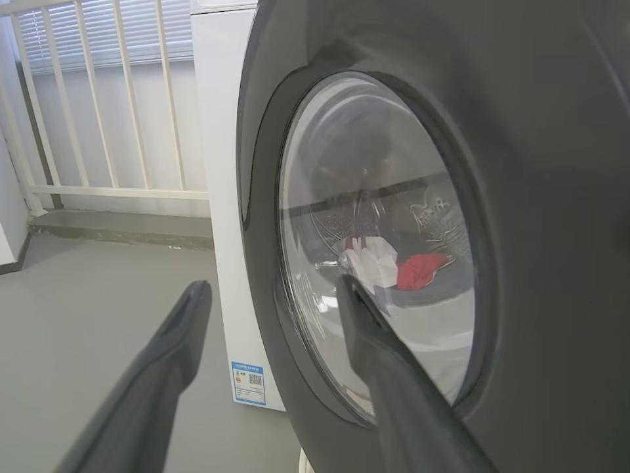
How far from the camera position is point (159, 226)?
1.280m

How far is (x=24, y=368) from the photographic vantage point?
68.7 centimetres

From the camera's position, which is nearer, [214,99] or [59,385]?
[214,99]

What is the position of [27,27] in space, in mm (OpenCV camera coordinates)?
(-1060, -777, 1019)

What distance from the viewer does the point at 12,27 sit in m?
1.034

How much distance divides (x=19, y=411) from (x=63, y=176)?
105.3 centimetres

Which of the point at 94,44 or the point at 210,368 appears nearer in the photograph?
the point at 210,368

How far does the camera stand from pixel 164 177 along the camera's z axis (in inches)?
48.59

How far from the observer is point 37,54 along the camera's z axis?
3.482 feet

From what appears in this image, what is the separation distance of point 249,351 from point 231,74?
0.450m

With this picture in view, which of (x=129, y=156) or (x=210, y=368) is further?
(x=129, y=156)

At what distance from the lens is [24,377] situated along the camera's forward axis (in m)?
0.663

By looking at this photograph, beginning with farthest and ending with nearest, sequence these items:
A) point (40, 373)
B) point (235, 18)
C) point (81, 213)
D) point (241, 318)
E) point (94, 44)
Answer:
point (81, 213), point (94, 44), point (40, 373), point (241, 318), point (235, 18)

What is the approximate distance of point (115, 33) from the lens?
1.010m

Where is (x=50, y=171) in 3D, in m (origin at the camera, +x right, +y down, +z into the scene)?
(-1.147, -0.283, 1.254)

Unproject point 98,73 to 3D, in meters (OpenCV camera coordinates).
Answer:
(-0.802, -0.607, 1.080)

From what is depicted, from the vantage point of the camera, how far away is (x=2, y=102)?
1.072 meters

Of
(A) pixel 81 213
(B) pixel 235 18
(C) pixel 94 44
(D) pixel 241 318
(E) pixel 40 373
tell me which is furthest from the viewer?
(A) pixel 81 213

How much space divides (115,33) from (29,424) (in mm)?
1178

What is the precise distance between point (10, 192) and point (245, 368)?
1.264 m

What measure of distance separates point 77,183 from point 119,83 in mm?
496

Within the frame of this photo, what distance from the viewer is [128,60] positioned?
3.420 ft

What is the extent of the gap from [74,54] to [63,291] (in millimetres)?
861
